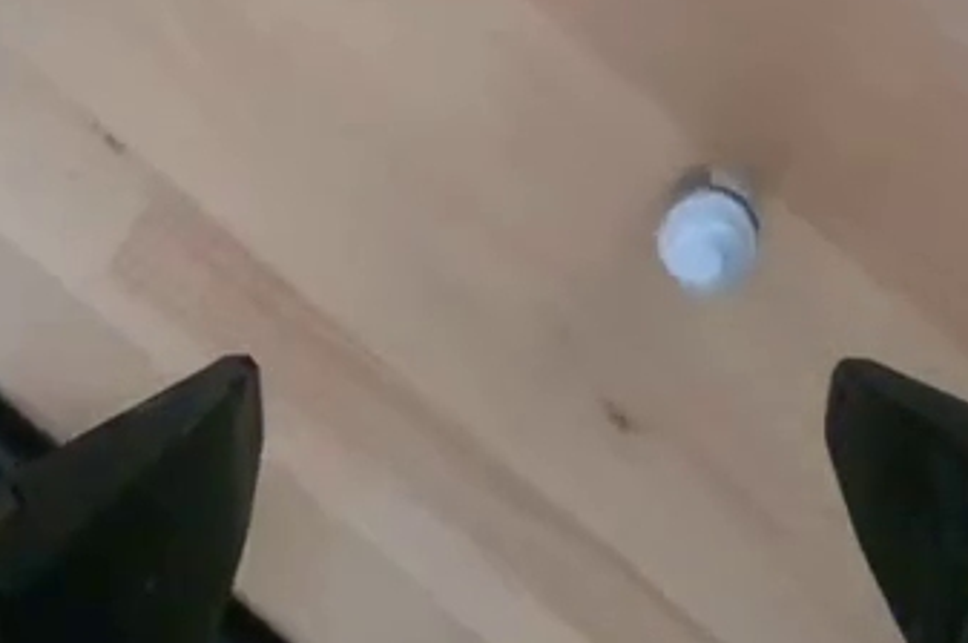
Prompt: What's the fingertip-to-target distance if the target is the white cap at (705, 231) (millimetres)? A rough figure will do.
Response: 65 millimetres

